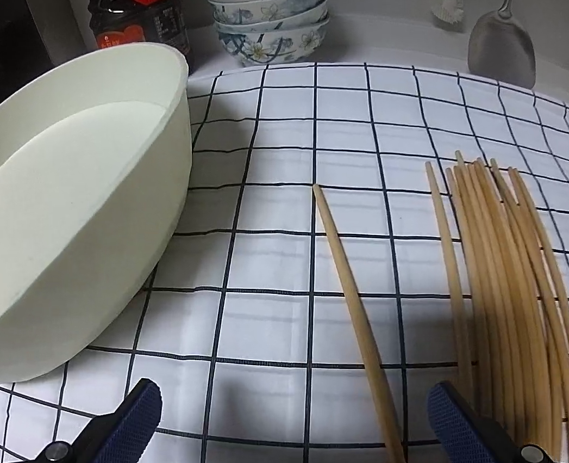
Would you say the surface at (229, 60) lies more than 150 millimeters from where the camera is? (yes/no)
yes
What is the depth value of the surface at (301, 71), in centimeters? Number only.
29.1
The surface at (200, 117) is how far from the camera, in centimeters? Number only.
28.2
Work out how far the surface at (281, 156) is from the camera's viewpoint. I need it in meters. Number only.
0.242
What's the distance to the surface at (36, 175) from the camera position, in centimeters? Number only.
23.1
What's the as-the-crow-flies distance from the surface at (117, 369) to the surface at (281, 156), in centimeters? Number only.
17.8
